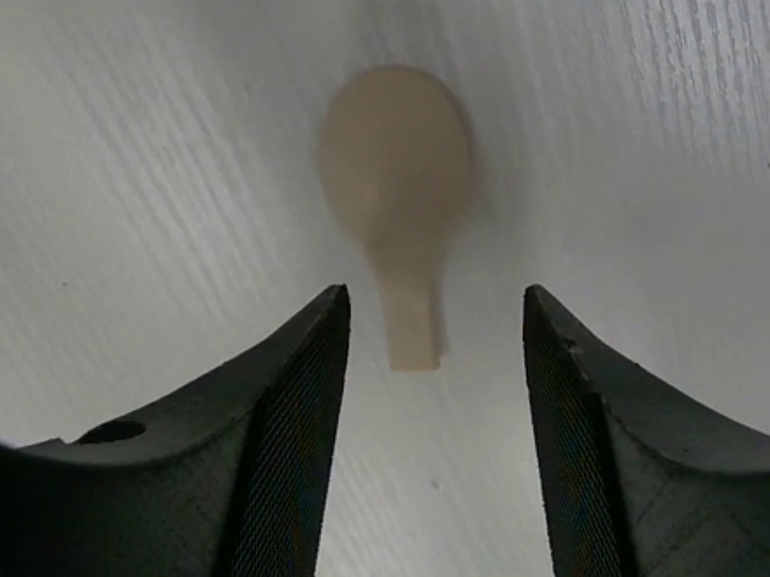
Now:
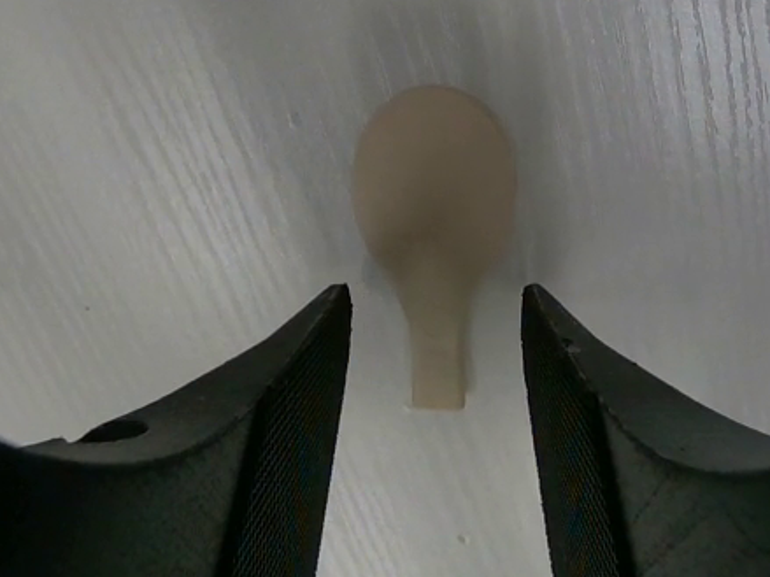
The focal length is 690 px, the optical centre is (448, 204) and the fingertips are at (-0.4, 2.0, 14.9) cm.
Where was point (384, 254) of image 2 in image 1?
[353, 224]
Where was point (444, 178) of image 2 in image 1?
[404, 148]
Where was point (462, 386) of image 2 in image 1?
[435, 349]
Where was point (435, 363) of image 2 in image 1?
[409, 329]
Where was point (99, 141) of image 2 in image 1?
[64, 121]
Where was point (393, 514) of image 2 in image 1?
[372, 468]
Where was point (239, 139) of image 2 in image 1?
[196, 111]
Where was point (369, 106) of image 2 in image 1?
[327, 82]
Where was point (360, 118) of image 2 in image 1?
[315, 92]
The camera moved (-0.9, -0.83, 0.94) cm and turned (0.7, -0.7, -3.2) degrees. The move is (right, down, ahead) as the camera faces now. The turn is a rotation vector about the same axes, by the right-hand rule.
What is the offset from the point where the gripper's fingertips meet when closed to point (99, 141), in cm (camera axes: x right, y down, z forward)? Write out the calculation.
In image 1: (64, 121)
Lens distortion: small
Without the rotation = (64, 121) rotated by (-0.7, 0.7, 3.2) degrees = (80, 109)
Disparity in y = 109 - 141 = -32 px
Pixels from centre = 109 - 204 = -95 px
Depth = (focal length · move down - pixels from centre · move ahead) / disparity = (690 · (-0.83) - (-95) · 0.94) / (-32) = (-572.7 - (-89.3)) / (-32) = -483.4 / (-32) = 15.1 cm
Right of the camera = (x - centre x) · depth / focal length = (99 - 448) · 15.1 / 690 = -7.6 cm
Down from the camera = (y - centre y) · depth / focal length = (141 - 204) · 15.1 / 690 = -1.4 cm
From the fingertips = (right, down, depth) - fingertips = (-7.6, -1.4, 15.1) - (-0.4, 2.0, 14.9) = (-7.2, -3.4, 0.2) cm
Would the fingertips close on that exact spot? no
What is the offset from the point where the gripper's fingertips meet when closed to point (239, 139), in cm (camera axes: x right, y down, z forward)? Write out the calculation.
In image 1: (196, 111)
Lens distortion: small
Without the rotation = (196, 111) rotated by (-0.7, 0.7, 3.2) degrees = (211, 106)
Disparity in y = 106 - 139 = -33 px
Pixels from centre = 106 - 204 = -98 px
Depth = (focal length · move down - pixels from centre · move ahead) / disparity = (690 · (-0.83) - (-98) · 0.94) / (-33) = (-572.7 - (-92.12)) / (-33) = -480.58 / (-33) = 14.6 cm
Right of the camera = (x - centre x) · depth / focal length = (239 - 448) · 14.6 / 690 = -4.4 cm
Down from the camera = (y - centre y) · depth / focal length = (139 - 204) · 14.6 / 690 = -1.4 cm
From the fingertips = (right, down, depth) - fingertips = (-4.4, -1.4, 14.6) - (-0.4, 2.0, 14.9) = (-4.0, -3.4, -0.3) cm
Would the fingertips close on that exact spot? no
